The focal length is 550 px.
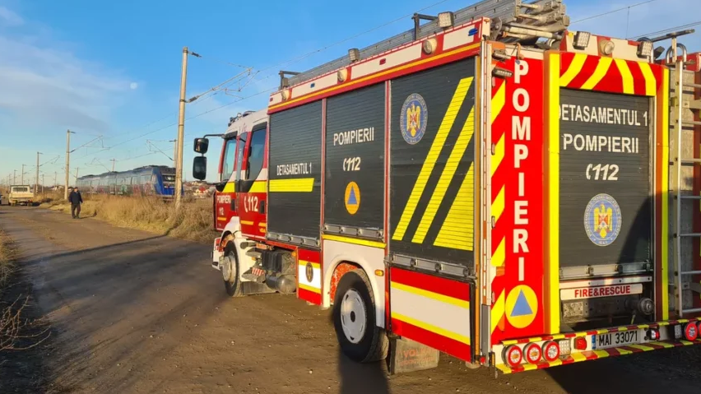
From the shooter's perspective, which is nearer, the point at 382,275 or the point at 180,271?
the point at 382,275

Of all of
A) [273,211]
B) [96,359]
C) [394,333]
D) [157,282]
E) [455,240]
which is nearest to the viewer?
[455,240]

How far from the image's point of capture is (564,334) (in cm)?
398

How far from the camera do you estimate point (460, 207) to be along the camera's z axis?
161 inches

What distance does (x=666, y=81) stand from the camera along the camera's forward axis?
4.44 metres

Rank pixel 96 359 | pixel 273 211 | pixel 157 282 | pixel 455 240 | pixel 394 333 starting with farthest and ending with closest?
pixel 157 282, pixel 273 211, pixel 96 359, pixel 394 333, pixel 455 240

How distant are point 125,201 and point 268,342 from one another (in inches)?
970

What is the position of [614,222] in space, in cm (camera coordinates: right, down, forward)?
(218, 21, 441)

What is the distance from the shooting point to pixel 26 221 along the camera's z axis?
94.3 feet

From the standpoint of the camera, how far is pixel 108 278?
1098cm

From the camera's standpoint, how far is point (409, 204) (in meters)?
4.69

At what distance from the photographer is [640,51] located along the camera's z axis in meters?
4.43

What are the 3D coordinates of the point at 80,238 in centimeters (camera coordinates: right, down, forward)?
(-933, 142, 1956)

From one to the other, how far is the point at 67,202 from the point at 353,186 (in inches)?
2158

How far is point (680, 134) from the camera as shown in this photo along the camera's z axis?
4.46 metres

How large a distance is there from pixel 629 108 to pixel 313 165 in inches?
134

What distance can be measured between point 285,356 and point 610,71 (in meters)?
4.21

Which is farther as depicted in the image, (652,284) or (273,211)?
(273,211)

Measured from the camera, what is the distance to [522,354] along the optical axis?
12.5 feet

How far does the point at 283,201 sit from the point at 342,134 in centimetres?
178

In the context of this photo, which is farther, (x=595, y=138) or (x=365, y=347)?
(x=365, y=347)

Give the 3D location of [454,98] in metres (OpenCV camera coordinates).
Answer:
(0.80, -0.76, 4.14)

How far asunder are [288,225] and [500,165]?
3.67m
